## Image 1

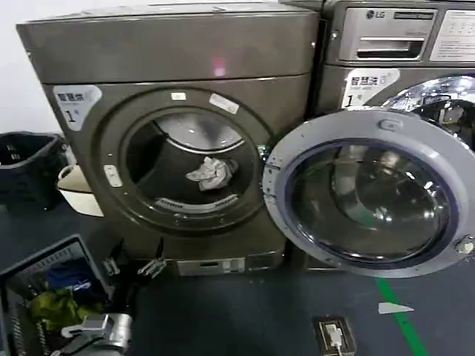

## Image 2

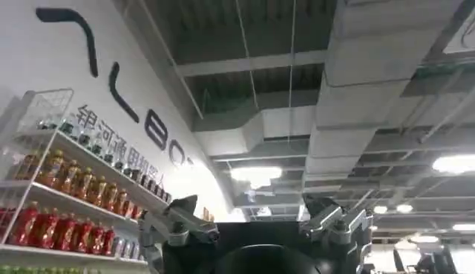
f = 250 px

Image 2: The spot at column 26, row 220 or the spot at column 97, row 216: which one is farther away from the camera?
the spot at column 97, row 216

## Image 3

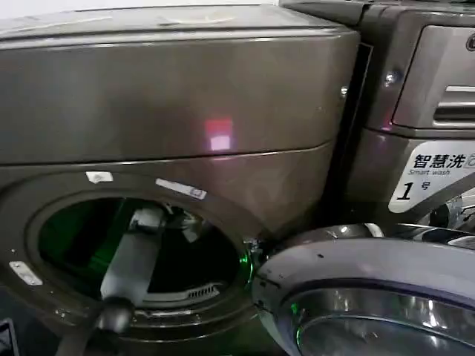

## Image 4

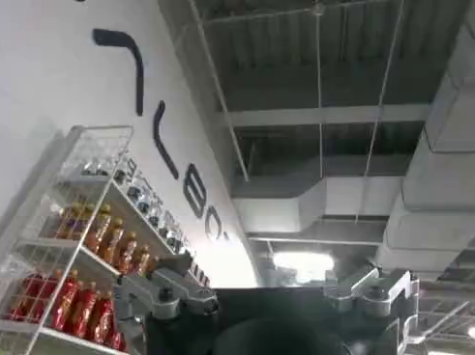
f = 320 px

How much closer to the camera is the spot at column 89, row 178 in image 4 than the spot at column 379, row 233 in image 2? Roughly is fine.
5.7 m

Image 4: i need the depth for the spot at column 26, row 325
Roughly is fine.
0.7 m

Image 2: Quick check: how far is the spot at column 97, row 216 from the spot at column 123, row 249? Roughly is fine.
0.3 m

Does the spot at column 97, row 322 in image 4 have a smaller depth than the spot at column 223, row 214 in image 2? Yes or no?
yes

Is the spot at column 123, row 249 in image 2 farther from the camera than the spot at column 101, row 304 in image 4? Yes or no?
yes

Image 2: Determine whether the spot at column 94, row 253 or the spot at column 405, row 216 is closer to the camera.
the spot at column 94, row 253

